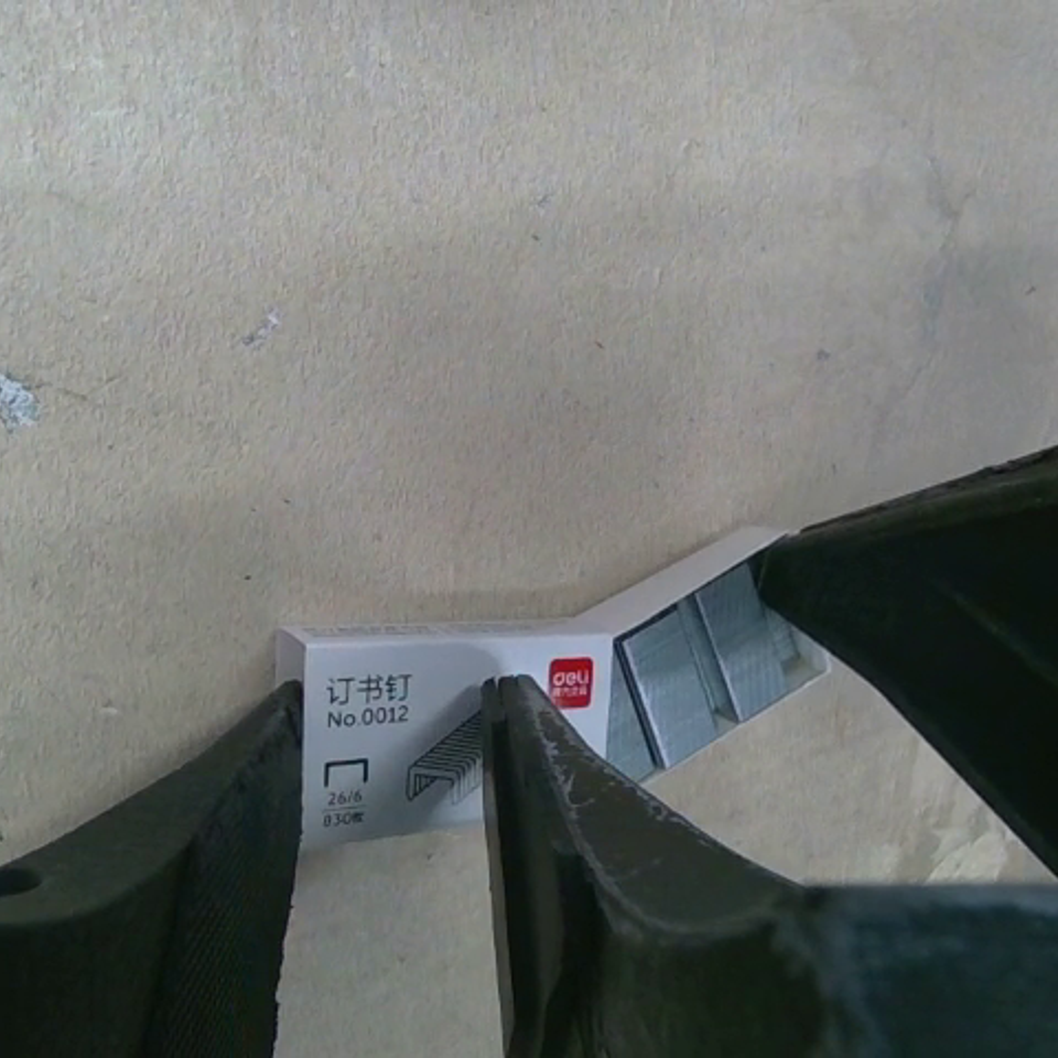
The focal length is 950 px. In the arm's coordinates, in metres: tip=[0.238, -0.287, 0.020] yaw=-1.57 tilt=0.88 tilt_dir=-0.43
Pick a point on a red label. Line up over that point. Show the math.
Red label: at (571, 671)
Where the gripper would land: (409, 698)
Gap right in the picture ≈ 0.026 m
Gap up in the picture ≈ 0.004 m
Picture right, in the arm's axes = (cos(yaw), sin(yaw)) = (cos(-1.57), sin(-1.57)) = (0.001, -1.000)
Picture up, in the arm's axes = (-sin(yaw), cos(yaw)) = (1.000, 0.001)
Move = gap right × picture right + gap up × picture up = 0.026 × (0.001, -1.000) + 0.004 × (1.000, 0.001) = (0.004, -0.026) m
New position = tip + move = (0.238, -0.287) + (0.004, -0.026) = (0.242, -0.313) m
Distance to move = √(0.004² + (-0.026)²) = 0.026 m
Lined up already (within 0.02 m)? 0.026 ≥ 0.02, so no
